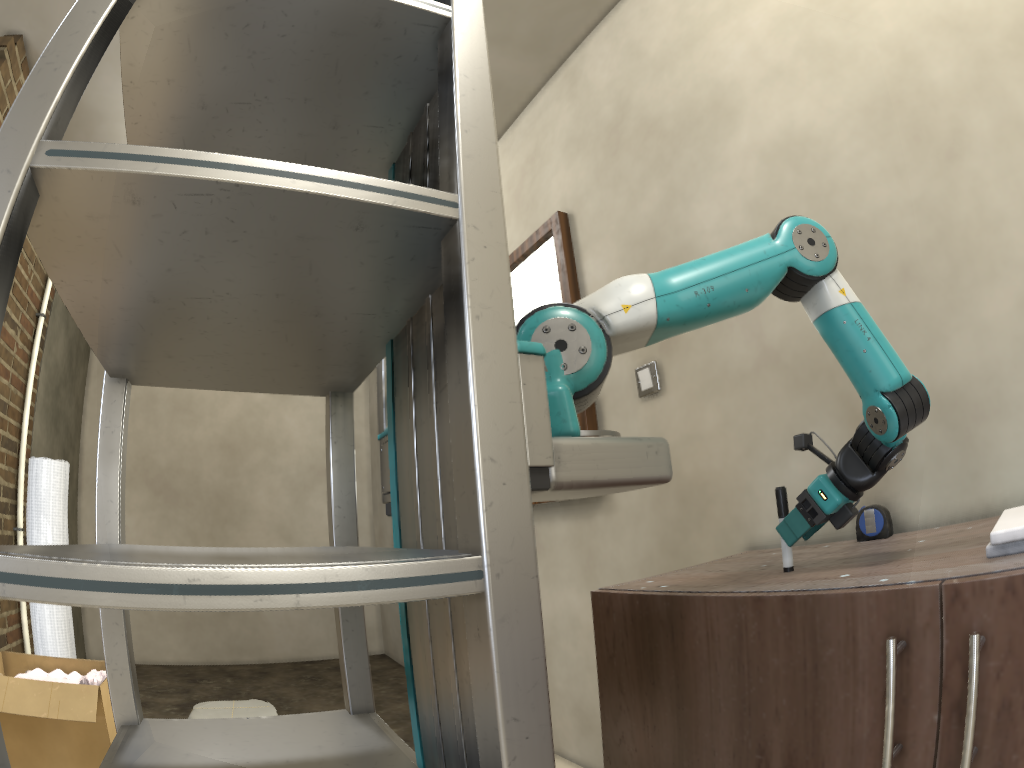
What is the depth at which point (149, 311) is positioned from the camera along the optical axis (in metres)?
0.444

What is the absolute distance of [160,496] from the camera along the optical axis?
3.067 meters

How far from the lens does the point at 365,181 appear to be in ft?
1.128

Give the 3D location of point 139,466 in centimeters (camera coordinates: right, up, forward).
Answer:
(-261.3, -57.9, 303.9)

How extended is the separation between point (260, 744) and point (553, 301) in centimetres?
163.9

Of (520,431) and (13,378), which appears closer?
(520,431)

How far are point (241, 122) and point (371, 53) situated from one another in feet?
0.637

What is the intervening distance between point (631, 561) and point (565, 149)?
1485 mm

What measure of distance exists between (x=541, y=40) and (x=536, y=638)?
212.5cm

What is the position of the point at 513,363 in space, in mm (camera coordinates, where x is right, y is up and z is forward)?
(1, 14, 360)

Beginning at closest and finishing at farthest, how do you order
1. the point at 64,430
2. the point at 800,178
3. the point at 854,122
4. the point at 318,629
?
1. the point at 854,122
2. the point at 800,178
3. the point at 64,430
4. the point at 318,629

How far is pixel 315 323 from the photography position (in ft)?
1.737

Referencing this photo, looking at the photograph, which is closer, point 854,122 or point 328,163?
point 328,163

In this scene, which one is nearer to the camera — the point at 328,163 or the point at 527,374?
the point at 527,374

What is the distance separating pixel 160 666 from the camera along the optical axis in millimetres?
2672

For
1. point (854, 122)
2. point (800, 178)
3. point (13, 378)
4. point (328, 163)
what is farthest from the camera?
point (13, 378)

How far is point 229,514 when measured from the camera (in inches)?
129.70

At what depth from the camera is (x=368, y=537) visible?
376.7cm

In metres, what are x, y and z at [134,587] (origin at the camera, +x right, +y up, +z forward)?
(-0.193, -0.104, 0.208)

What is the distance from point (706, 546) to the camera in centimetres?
122.9

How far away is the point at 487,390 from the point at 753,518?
1.012 meters

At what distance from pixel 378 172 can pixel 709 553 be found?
1128 millimetres

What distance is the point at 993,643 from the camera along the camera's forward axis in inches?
12.47
